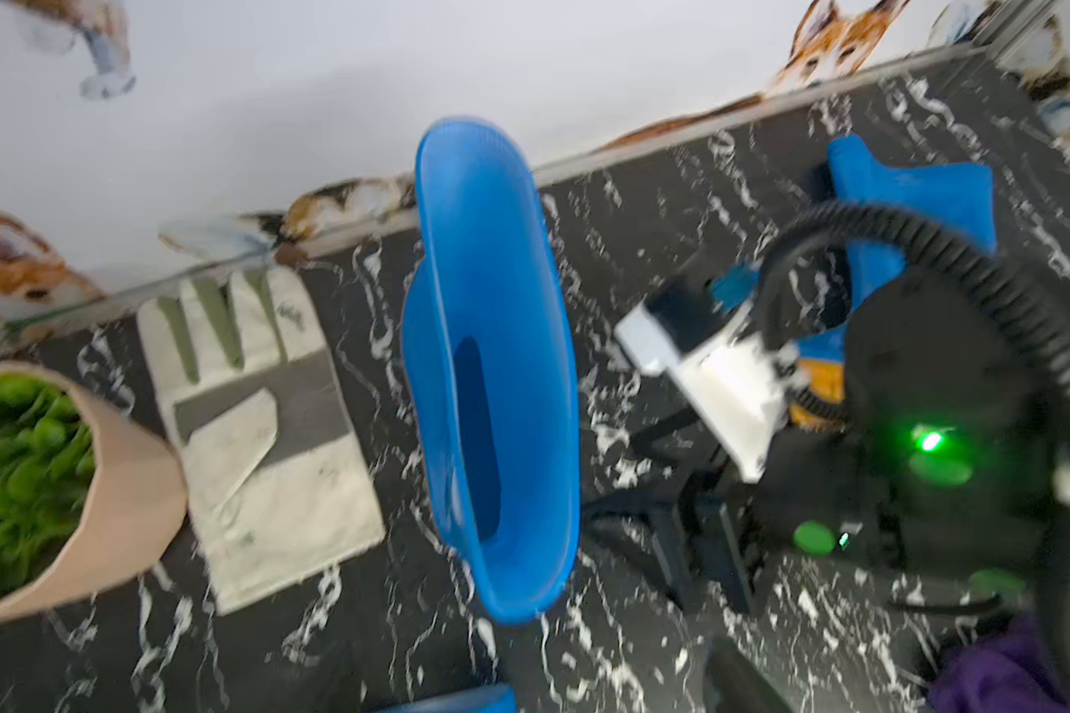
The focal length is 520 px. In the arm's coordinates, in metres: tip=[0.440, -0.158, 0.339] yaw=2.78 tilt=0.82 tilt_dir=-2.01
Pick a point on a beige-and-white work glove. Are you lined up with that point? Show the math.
Beige-and-white work glove: at (260, 436)
Going straight down, the gripper lands at: (500, 601)
Gap right in the picture ≈ -0.195 m
Gap up in the picture ≈ 0.117 m
Picture right, in the arm's axes = (cos(yaw), sin(yaw)) = (cos(2.78), sin(2.78)) = (-0.935, 0.354)
Picture up, in the arm's axes = (-sin(yaw), cos(yaw)) = (-0.354, -0.935)
Move = gap right × picture right + gap up × picture up = -0.195 × (-0.935, 0.354) + 0.117 × (-0.354, -0.935) = (0.141, -0.178) m
Goal = tip + move = (0.440, -0.158) + (0.141, -0.178) = (0.581, -0.336) m
Length of the move = √(0.141² + (-0.178)²) = 0.227 m
Lined up (within 0.02 m)? 0.227 ≥ 0.02, so no
